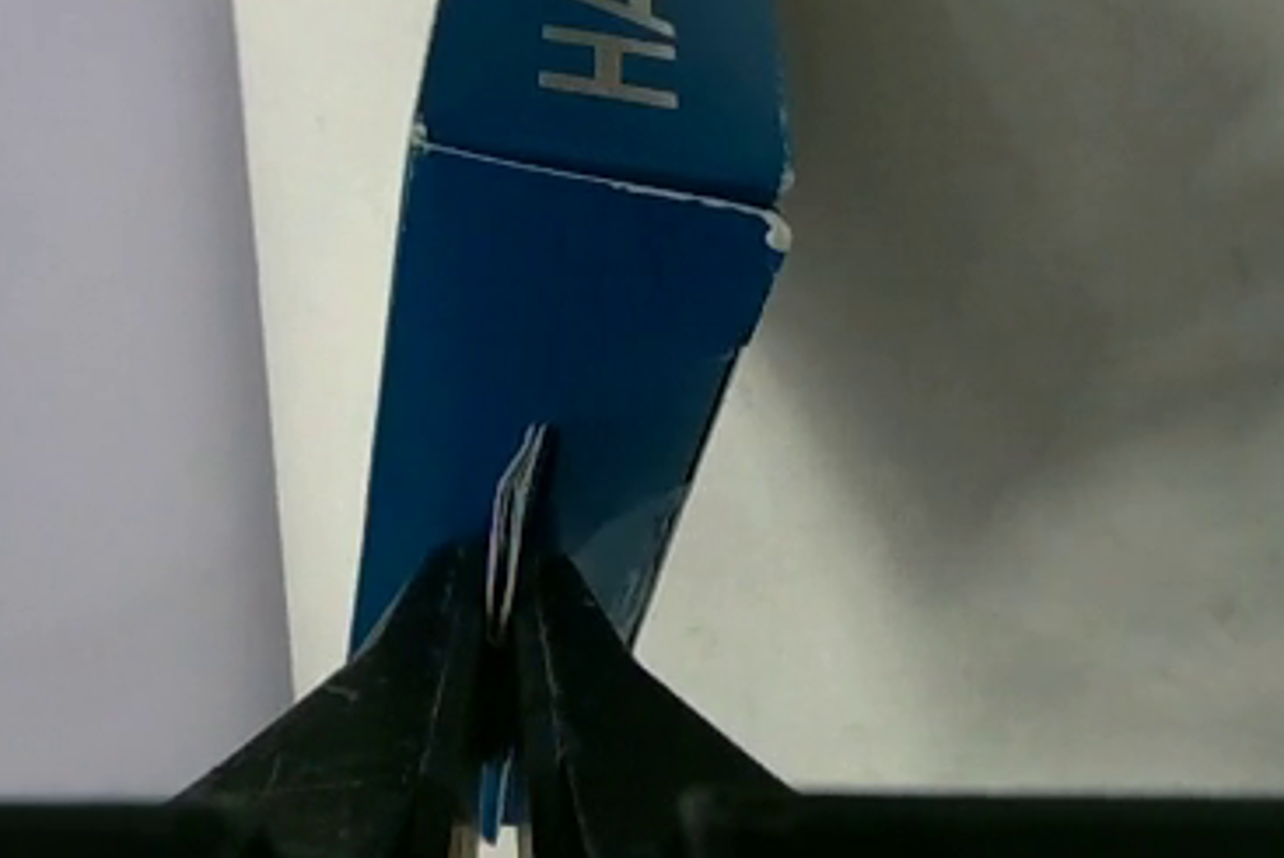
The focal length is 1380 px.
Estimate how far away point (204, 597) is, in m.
0.798
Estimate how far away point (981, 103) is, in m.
0.198
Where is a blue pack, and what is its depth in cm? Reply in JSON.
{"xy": [593, 239], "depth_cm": 12.4}
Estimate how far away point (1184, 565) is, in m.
0.166
